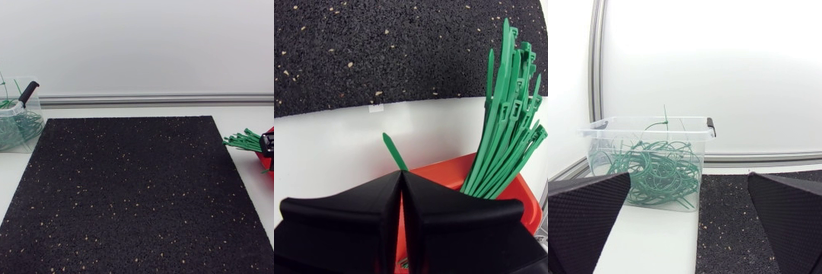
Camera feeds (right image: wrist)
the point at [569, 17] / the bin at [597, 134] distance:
40cm.
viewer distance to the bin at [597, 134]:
34cm.
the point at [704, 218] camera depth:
33cm.
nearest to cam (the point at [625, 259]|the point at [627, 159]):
The point at [625, 259].
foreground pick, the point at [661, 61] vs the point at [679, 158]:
The point at [679, 158].
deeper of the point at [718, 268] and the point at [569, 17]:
The point at [569, 17].
